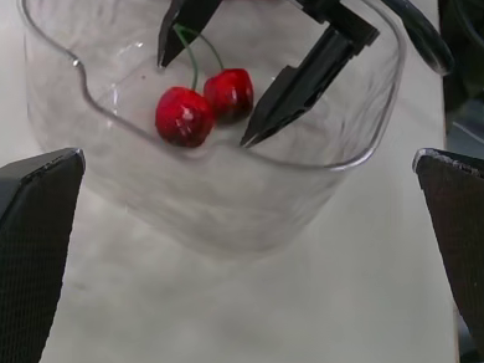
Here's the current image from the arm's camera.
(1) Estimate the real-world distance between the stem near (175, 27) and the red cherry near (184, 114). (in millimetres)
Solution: 59
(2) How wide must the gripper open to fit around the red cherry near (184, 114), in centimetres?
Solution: 3.1
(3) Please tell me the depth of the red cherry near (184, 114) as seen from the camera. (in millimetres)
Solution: 248
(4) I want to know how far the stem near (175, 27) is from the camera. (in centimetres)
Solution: 27.9
